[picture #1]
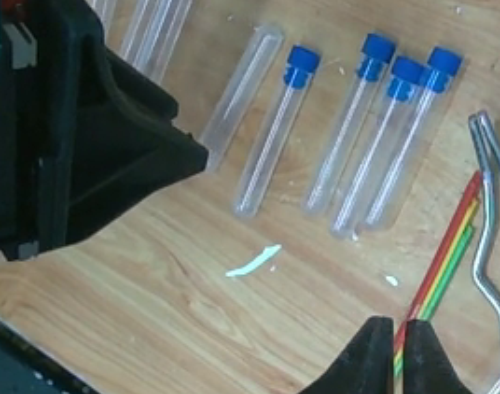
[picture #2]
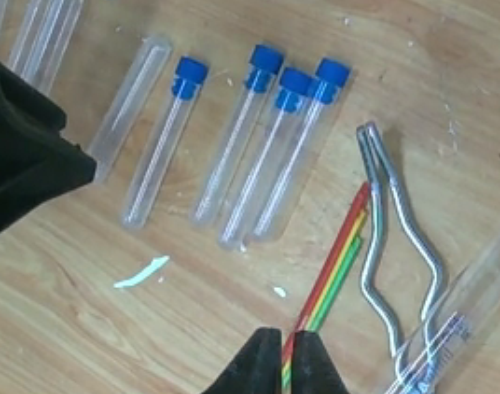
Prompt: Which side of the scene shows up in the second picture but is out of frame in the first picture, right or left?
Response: right

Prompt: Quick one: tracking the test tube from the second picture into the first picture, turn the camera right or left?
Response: right

